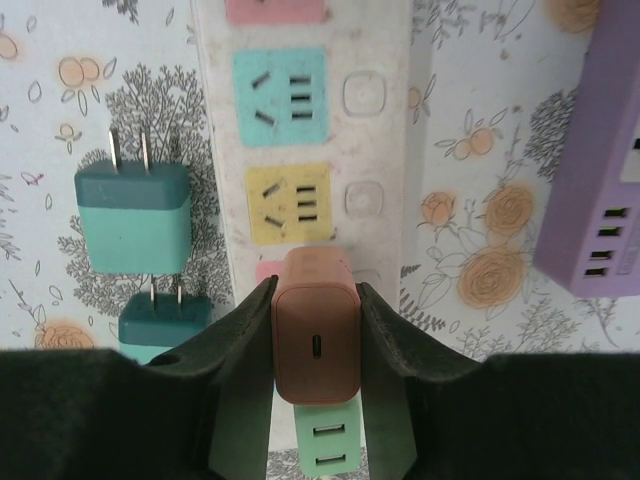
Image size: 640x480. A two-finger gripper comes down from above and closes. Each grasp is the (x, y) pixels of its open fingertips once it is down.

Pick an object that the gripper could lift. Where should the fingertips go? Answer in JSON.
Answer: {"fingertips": [[73, 205], [218, 203]]}

